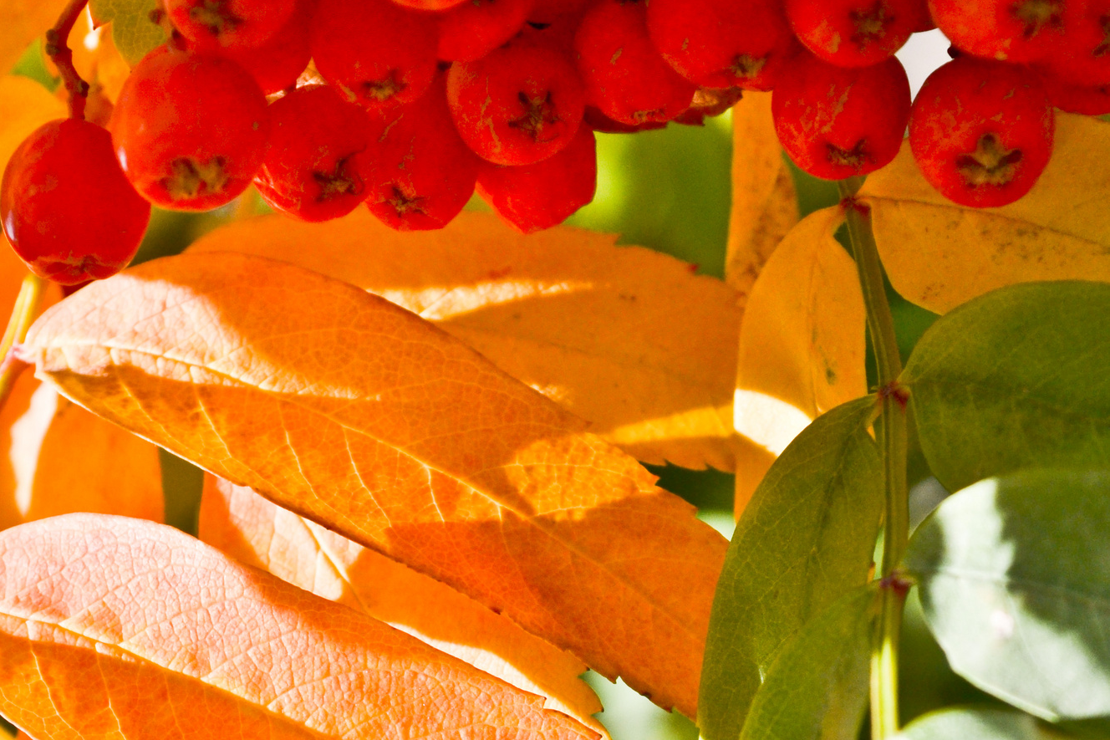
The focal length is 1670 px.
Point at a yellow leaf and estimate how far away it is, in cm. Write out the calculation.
Position in the image: (398, 450)
Opposite edges: (78, 292), (709, 607)
Size in pixels = sqrt((709 - 78)^2 + (607 - 292)^2) = 705 px
Physical size: about 4.6 cm
Distance = focal length * physical size / size in pixels = 1670 * 4.6 / 705 = 10.9 cm
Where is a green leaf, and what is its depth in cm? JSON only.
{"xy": [128, 8], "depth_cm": 11.5}
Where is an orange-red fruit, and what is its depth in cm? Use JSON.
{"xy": [70, 204], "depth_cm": 9.6}
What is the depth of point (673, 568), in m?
0.11
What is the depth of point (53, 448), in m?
0.14
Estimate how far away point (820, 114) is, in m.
0.09
